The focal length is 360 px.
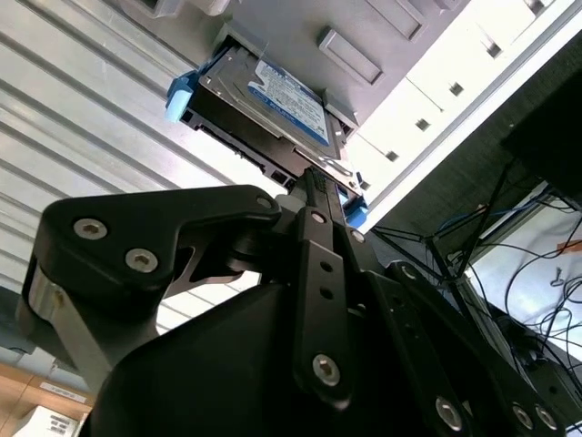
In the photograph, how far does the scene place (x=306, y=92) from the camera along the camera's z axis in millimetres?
285

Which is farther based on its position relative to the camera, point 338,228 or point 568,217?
point 568,217

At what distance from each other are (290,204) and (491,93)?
0.901 feet

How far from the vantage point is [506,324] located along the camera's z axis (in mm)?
1456

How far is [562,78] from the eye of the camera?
1.07 meters

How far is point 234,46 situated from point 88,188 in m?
0.23

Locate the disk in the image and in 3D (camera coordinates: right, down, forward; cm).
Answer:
[283, 101], at (-0.4, -7.0, 22.1)

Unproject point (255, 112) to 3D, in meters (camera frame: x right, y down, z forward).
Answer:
(-0.017, -0.051, 0.178)

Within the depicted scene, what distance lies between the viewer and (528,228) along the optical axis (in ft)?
3.94

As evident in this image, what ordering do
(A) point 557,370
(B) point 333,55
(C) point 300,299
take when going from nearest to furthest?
(C) point 300,299 → (B) point 333,55 → (A) point 557,370

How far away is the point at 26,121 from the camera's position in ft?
1.09

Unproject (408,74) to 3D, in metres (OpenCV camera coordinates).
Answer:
(0.102, -0.121, 0.306)

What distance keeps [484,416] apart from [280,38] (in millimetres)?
284

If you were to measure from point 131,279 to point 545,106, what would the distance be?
53.64 inches

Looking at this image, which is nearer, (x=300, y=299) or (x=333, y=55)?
(x=300, y=299)

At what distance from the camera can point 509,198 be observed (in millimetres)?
1277

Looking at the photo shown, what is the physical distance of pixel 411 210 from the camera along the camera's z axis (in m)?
1.34

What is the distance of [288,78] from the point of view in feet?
0.91
